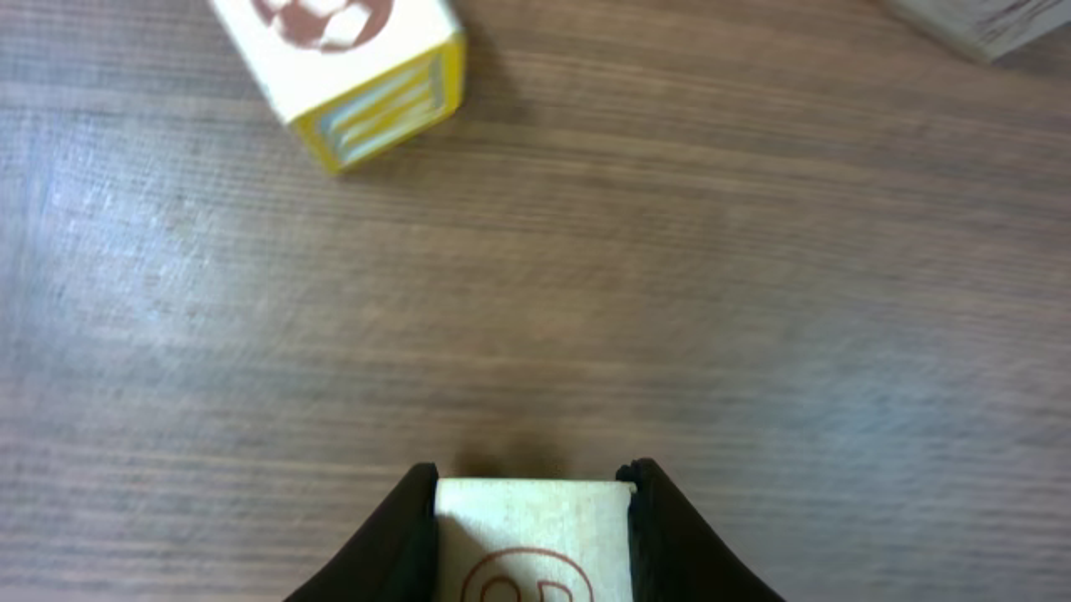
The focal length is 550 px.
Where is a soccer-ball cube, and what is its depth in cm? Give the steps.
Position in the image: (328, 25)
Opposite edges: (270, 26), (382, 26)
Size in pixels = 382 - 270 = 112 px
Actual size: about 1.6 cm
Distance from the camera = focal length * actual size / size in pixels = 550 * 1.6 / 112 = 7.9 cm
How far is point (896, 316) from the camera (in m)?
0.123
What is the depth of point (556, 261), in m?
0.113
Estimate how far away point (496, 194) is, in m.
0.112
